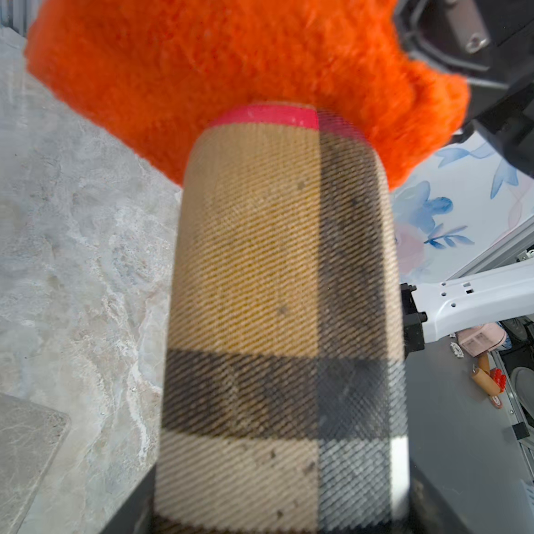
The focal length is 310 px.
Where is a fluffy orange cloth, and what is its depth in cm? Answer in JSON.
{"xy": [231, 71], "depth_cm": 9.0}
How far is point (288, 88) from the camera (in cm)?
9.2
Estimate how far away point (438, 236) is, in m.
0.691
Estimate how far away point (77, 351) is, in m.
0.303
